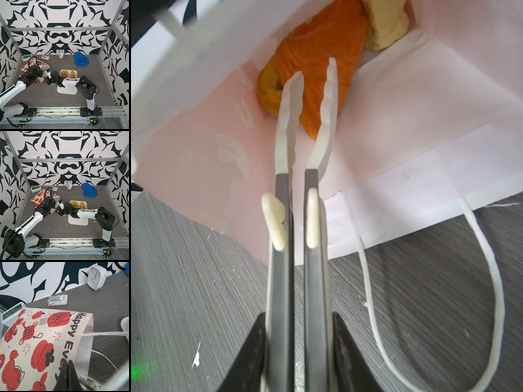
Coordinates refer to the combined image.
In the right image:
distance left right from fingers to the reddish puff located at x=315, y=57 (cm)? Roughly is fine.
Right 2 cm

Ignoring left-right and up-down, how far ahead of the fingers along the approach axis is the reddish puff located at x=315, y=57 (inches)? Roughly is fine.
~7 in

